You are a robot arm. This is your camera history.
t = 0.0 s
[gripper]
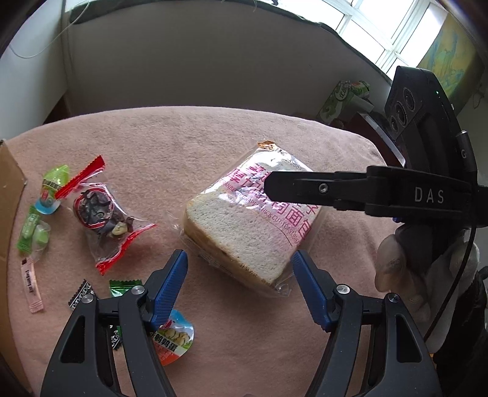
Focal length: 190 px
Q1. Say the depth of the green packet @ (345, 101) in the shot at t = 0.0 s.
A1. It's 64.5 cm away.

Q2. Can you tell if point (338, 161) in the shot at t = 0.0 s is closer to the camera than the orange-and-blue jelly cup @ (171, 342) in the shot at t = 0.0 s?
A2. nope

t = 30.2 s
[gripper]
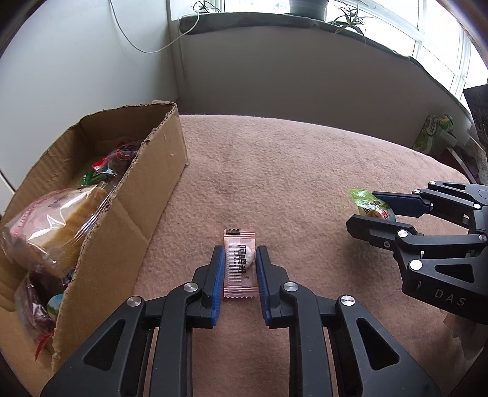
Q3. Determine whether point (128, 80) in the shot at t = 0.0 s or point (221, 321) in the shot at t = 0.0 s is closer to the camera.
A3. The closer one is point (221, 321) in the shot at t = 0.0 s.

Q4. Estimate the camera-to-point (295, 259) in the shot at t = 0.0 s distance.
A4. About 11.1 cm from the camera.

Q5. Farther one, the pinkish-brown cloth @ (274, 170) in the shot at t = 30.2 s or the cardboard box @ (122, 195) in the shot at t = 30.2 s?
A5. The pinkish-brown cloth is the farther one.

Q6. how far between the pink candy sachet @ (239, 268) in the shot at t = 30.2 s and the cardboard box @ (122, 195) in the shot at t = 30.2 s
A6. Around 8.4 cm.

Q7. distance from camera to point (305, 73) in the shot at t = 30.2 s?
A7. Close to 48.6 cm.

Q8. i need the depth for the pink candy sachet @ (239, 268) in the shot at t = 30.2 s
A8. 11.7 cm from the camera.

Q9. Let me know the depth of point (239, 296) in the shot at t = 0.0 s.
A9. 12.8 cm, roughly.

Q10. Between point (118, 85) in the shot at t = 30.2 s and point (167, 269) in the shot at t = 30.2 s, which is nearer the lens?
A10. Point (167, 269) in the shot at t = 30.2 s, I think.

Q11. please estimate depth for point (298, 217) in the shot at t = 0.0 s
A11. Around 12.7 cm.

